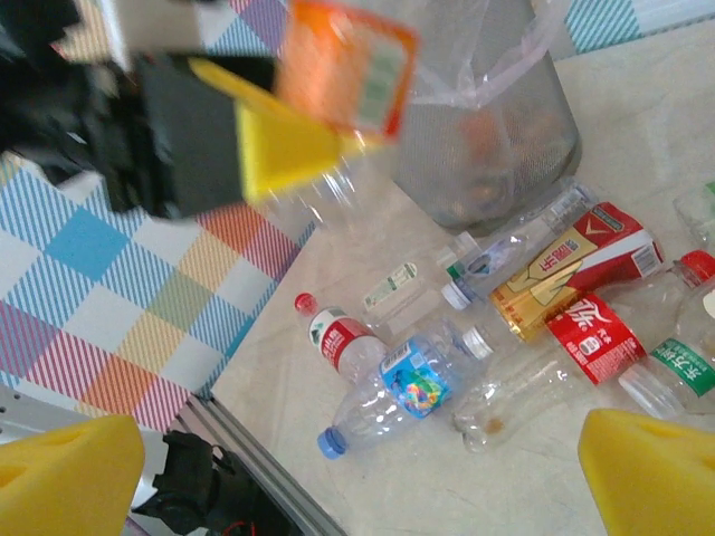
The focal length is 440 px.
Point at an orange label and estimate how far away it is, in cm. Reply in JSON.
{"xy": [349, 58], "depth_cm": 15.6}
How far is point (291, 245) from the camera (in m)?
0.909
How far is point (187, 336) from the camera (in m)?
0.801
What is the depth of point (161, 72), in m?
0.153
